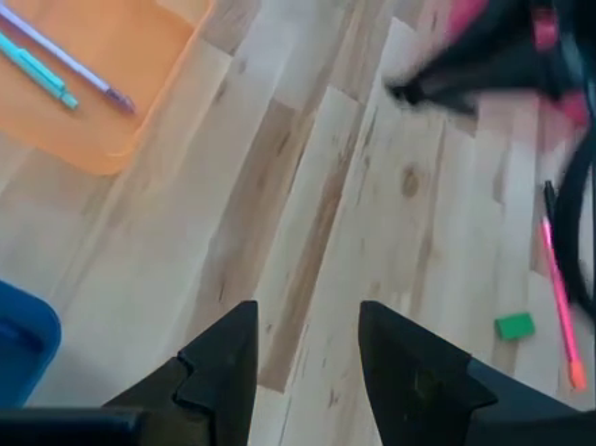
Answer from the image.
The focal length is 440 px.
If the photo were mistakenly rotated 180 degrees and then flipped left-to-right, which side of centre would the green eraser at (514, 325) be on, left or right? right
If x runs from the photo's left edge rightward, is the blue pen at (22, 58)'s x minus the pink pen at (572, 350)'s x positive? no
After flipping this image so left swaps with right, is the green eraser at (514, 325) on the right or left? left
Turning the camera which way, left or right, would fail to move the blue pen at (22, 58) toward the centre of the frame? right
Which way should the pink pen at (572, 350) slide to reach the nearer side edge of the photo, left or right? right
